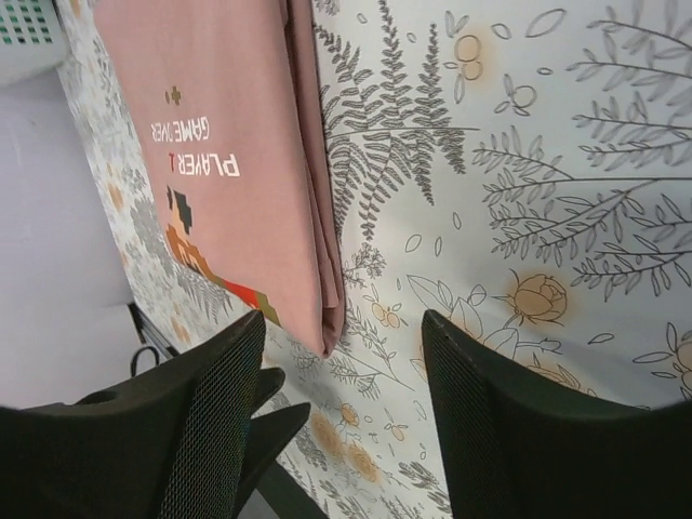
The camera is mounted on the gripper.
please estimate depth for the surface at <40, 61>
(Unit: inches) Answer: 20.1
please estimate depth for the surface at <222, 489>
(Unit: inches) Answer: 3.9
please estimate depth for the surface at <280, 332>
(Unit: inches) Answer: 12.5
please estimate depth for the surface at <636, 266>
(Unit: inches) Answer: 4.5
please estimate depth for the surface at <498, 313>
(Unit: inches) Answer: 6.2
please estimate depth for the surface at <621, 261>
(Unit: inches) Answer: 4.6
